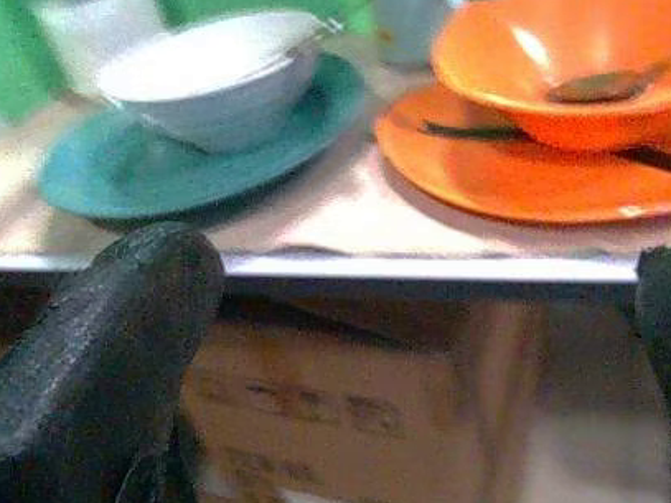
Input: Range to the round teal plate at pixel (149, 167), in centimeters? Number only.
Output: 47.2
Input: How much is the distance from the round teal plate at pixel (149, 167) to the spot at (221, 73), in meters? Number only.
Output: 0.097
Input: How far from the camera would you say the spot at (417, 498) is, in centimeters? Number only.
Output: 70.0
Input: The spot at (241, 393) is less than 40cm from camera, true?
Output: nope
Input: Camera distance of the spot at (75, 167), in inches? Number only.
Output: 18.6
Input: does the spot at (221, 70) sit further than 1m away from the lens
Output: nope
